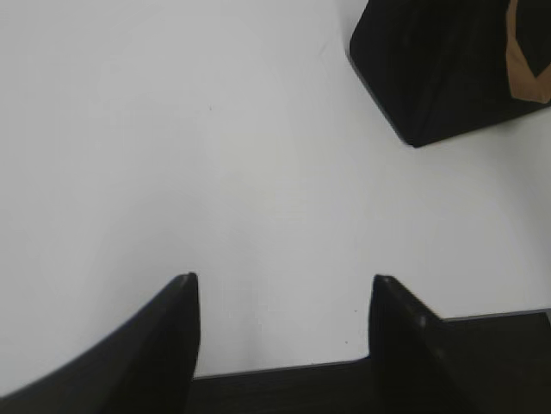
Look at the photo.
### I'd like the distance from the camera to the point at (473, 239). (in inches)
~14.8 in

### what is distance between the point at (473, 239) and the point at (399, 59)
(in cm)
~17.7 cm

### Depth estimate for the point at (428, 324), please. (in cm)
~8.9 cm

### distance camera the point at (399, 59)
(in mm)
~398 mm

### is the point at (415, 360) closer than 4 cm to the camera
No

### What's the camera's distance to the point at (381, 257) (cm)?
~36.1 cm

